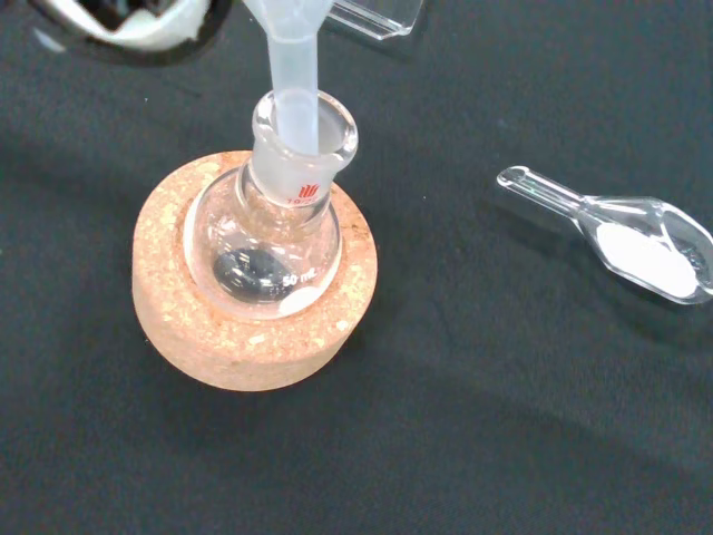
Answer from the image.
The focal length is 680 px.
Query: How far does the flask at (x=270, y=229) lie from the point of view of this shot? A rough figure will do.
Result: 191 mm
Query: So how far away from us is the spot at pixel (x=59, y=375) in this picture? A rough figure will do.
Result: 212 mm
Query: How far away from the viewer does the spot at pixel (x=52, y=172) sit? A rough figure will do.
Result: 244 mm
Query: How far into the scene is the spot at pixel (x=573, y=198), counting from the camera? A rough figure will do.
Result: 290 mm
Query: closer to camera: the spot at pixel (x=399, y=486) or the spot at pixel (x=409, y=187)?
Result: The spot at pixel (x=399, y=486)
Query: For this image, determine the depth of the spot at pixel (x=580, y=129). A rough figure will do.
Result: 339 mm
